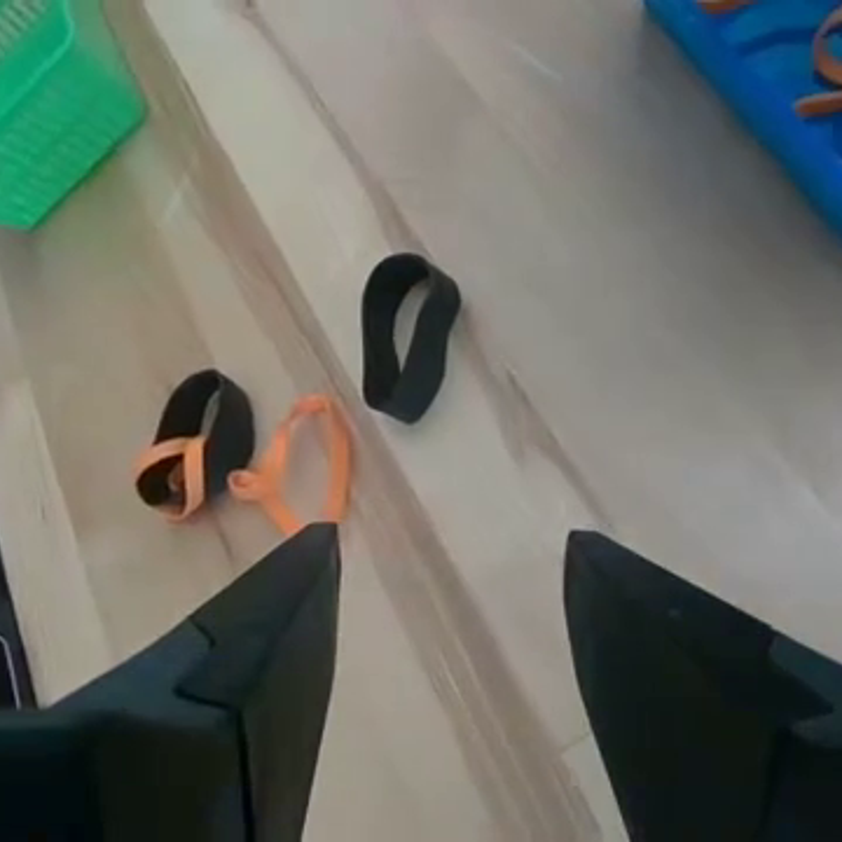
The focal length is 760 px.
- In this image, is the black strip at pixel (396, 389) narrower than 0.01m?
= no
